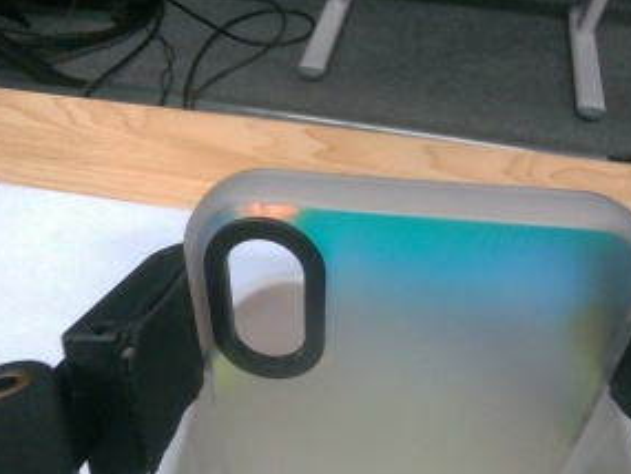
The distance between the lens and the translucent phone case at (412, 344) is eight centimetres.
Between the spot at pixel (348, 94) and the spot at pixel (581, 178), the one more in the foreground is the spot at pixel (581, 178).
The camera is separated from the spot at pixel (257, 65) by one hundred thirty-seven centimetres.
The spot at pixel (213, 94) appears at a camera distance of one hundred thirty-one centimetres.
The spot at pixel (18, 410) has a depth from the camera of six centimetres.
